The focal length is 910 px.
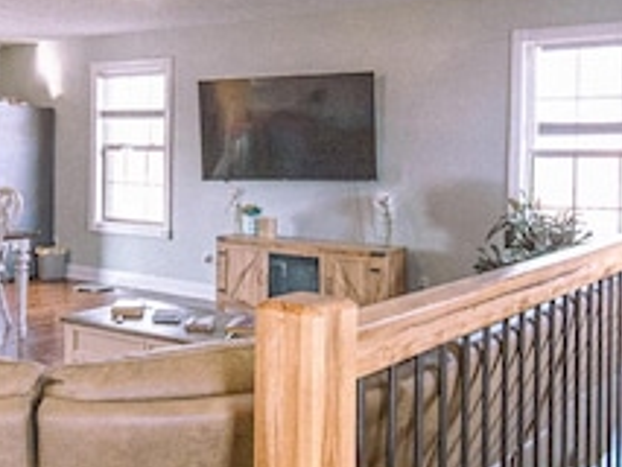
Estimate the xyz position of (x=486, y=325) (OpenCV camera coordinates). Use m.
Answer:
(0.35, 0.18, 1.95)

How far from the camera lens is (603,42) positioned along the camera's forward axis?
5.76m

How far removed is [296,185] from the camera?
7.08 metres

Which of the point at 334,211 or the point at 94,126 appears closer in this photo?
the point at 334,211

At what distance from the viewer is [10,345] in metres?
5.55

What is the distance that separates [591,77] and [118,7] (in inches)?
125

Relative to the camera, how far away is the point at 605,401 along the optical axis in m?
2.89

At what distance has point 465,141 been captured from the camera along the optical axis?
627cm

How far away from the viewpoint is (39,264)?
8.20m

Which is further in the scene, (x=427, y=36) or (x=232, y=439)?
(x=427, y=36)

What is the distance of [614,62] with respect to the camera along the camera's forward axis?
228 inches

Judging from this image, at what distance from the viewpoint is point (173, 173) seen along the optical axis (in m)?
7.68

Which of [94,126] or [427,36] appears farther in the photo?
[94,126]

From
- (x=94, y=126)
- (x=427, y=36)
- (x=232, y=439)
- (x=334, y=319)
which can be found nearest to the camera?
(x=334, y=319)

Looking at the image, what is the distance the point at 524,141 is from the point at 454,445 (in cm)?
428

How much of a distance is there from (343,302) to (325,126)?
17.8 ft

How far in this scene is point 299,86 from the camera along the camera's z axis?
680 centimetres

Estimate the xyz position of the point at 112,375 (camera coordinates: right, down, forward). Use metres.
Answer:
(-0.38, 0.26, 1.69)

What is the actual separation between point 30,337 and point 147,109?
2729mm

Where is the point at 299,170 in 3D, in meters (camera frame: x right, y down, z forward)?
(-0.11, -0.48, 6.88)

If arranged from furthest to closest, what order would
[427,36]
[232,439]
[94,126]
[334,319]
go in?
[94,126]
[427,36]
[232,439]
[334,319]

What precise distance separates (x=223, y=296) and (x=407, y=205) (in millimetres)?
1603
